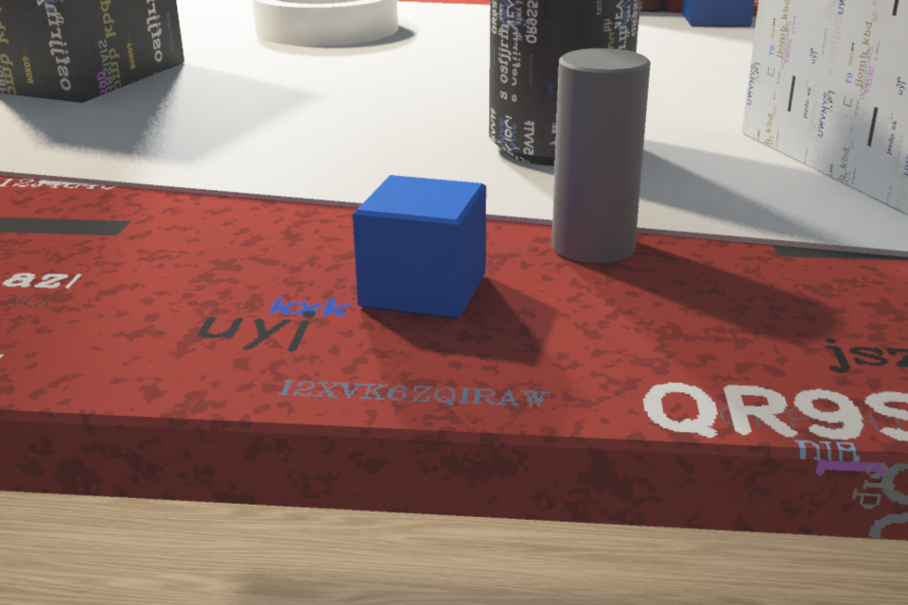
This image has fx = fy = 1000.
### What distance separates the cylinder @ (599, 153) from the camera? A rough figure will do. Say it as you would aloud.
three hundred twenty-eight millimetres

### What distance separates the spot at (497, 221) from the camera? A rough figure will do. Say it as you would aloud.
three hundred eighty-two millimetres

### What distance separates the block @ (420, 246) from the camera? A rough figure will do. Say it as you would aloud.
three hundred three millimetres

